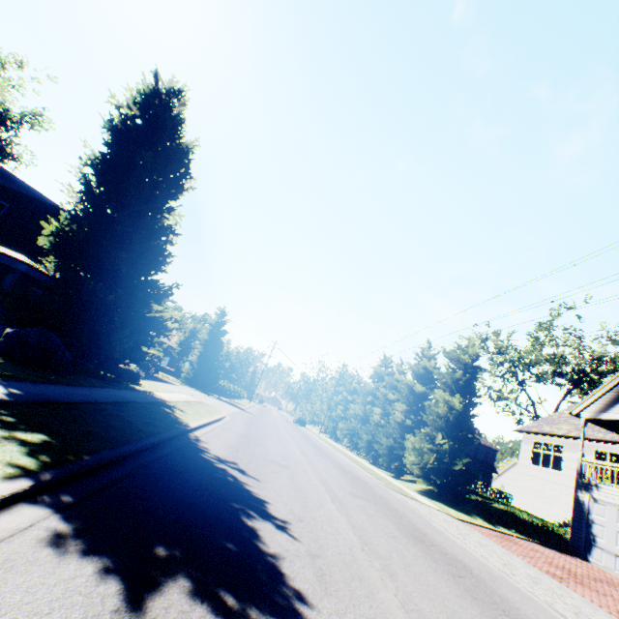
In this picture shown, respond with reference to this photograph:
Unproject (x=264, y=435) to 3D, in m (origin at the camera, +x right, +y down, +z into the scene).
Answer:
(-2.39, 6.70, 16.44)

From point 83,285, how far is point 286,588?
14.6 m

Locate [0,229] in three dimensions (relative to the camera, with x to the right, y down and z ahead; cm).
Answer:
(-1679, -433, 1681)

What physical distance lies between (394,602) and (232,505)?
2.60 m

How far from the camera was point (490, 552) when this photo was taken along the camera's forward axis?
31.2 feet

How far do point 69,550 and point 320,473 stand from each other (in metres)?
10.2

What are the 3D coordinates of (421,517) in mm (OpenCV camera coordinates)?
(3936, 7345, 10906)

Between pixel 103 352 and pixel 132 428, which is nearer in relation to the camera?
pixel 132 428

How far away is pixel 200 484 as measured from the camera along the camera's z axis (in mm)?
5359

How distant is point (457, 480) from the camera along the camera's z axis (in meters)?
19.3

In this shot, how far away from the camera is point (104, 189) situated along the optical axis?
13531 millimetres

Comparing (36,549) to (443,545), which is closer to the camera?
(36,549)

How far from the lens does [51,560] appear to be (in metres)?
2.39

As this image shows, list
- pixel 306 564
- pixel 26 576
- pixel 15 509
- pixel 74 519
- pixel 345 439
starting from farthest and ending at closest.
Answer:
1. pixel 345 439
2. pixel 306 564
3. pixel 74 519
4. pixel 15 509
5. pixel 26 576

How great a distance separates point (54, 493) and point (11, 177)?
22.5 metres

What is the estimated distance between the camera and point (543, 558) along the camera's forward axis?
12.2m

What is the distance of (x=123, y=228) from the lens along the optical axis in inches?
512

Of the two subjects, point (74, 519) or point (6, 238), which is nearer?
point (74, 519)

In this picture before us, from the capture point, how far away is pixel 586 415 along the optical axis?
16969 millimetres

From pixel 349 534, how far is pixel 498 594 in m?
3.12

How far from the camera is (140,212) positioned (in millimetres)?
13711

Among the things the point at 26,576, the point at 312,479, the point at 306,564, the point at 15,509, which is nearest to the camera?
the point at 26,576

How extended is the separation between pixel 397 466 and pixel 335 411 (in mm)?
27750
